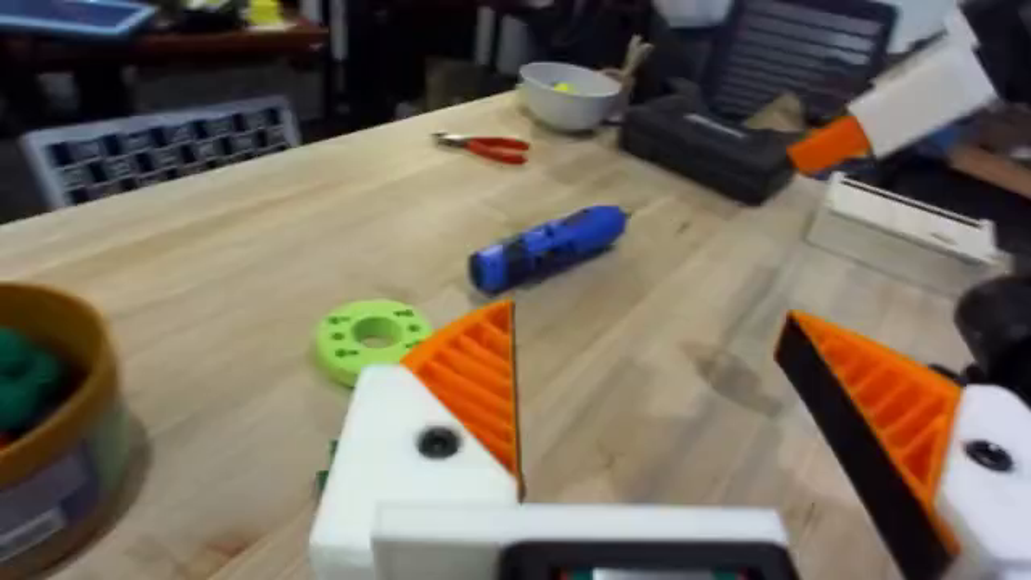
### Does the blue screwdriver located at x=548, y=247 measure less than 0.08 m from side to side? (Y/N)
Y

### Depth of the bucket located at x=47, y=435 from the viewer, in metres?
~0.263 m

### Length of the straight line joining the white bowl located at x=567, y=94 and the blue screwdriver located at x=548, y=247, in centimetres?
~37.1 cm

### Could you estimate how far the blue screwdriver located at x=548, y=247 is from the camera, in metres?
~0.558 m

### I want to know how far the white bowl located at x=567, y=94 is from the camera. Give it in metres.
~0.836 m

